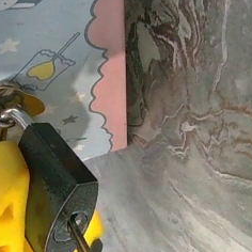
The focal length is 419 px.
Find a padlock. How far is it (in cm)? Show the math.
Location: (55, 191)
Opposite edges: (28, 197), (97, 191)
Size in pixels = √((97 - 28)² + (197 - 191)²) = 69 px
Actual size ≈ 2.0 cm
Distance from the camera = focal length × actual size / size in pixels = 419 × 2.0 / 69 = 12.1 cm
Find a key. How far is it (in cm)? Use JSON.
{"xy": [79, 239], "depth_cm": 11.9}
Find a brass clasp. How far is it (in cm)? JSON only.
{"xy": [8, 101], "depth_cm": 13.3}
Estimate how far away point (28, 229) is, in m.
0.123
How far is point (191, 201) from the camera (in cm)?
14.8
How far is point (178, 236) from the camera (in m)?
0.173
